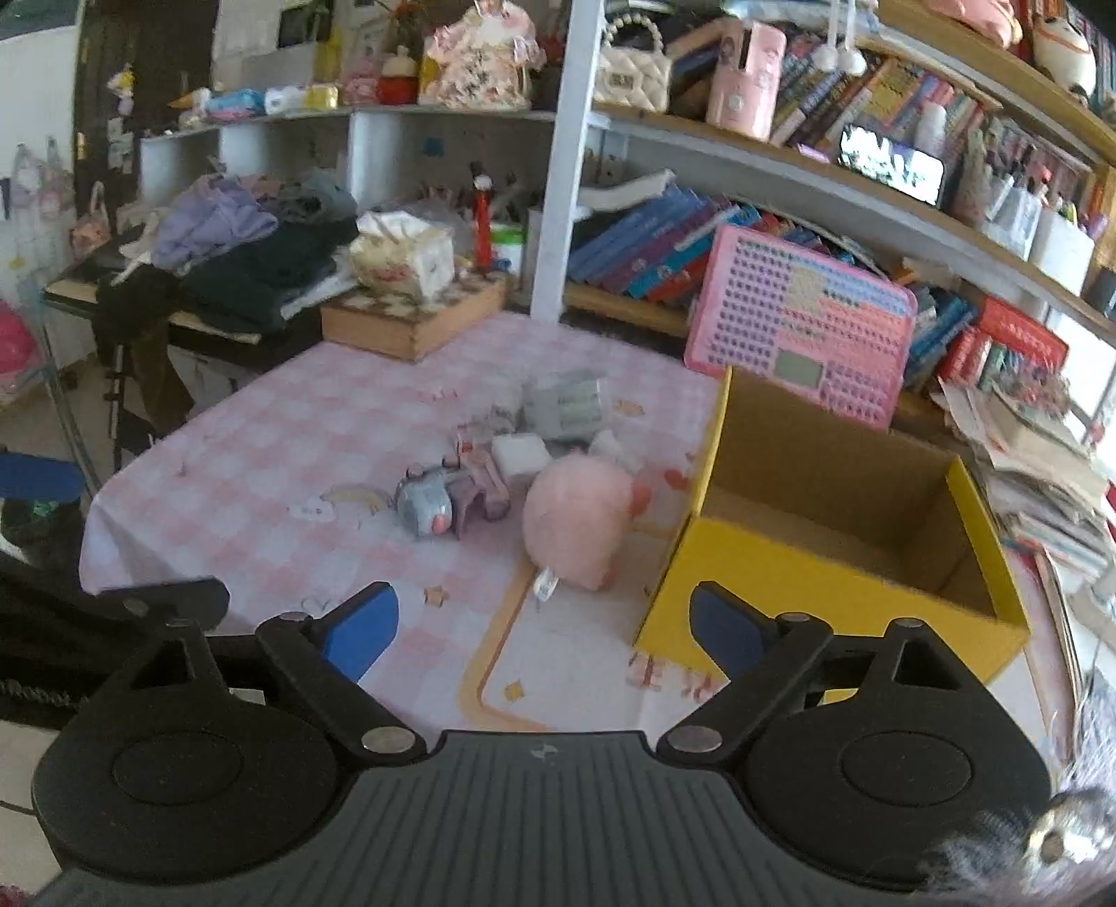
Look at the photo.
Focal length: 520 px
Starting from the centre of the picture, which direction leads away from the phone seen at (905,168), left or right?
=> Left.
Suppose a robot drags the phone a little to the left. Relative to the image, is that away from the centre or toward the centre?
=> Toward the centre.
Which would a tape measure from the camera show a smaller reading for, the pink plush toy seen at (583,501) or the phone?
=> The pink plush toy.
Which of the pink plush toy or the phone would a wiper moving downward from the image's top border reach sooner?
=> The phone.
